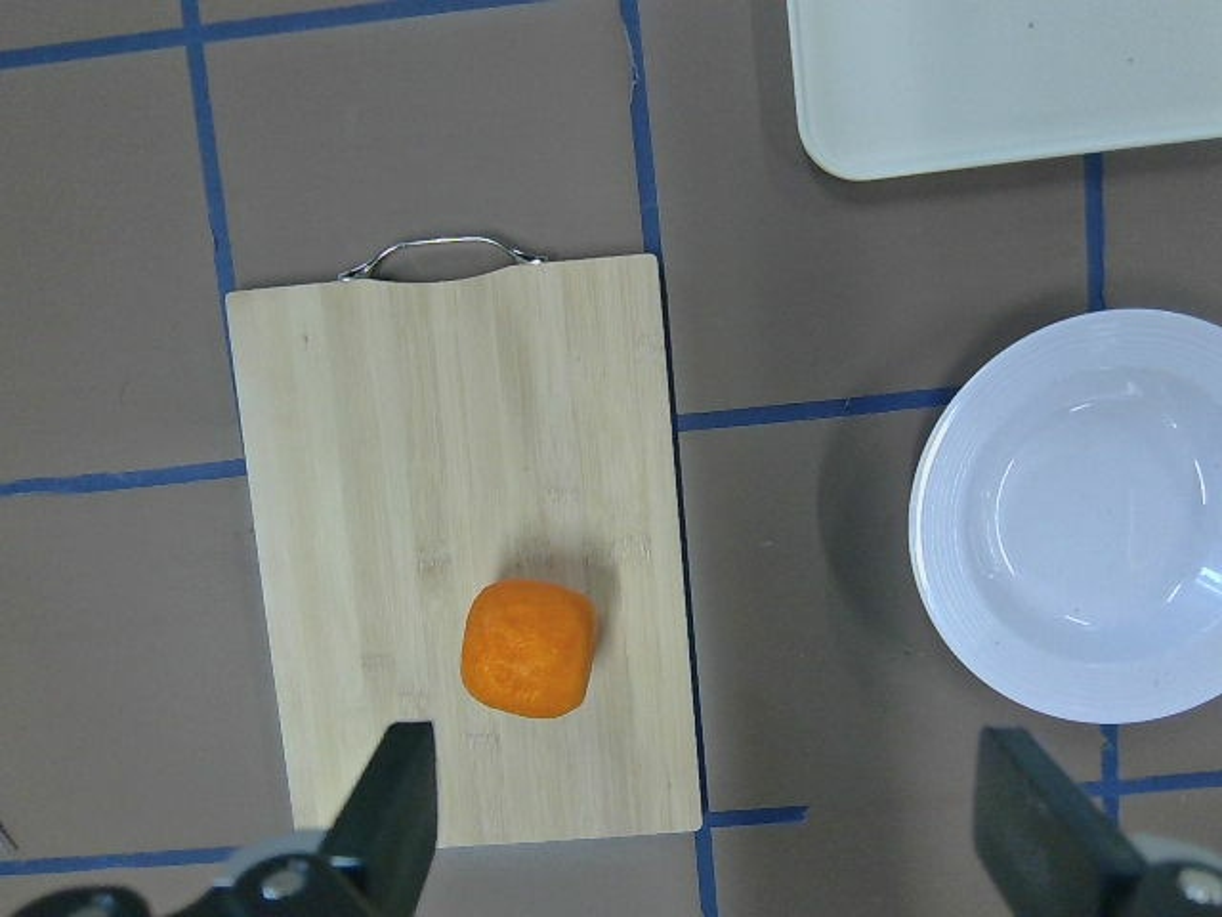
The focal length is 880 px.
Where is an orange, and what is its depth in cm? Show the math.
Pixel: (529, 648)
Edges: (515, 716), (542, 581)
Size in pixels = sqrt((542 - 515)^2 + (716 - 581)^2) = 138 px
Physical size ≈ 7.3 cm
Depth = focal length * physical size / size in pixels = 880 * 7.3 / 138 = 46.6 cm
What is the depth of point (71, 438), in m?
0.527
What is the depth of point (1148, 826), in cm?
53.1
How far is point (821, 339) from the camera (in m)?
0.501
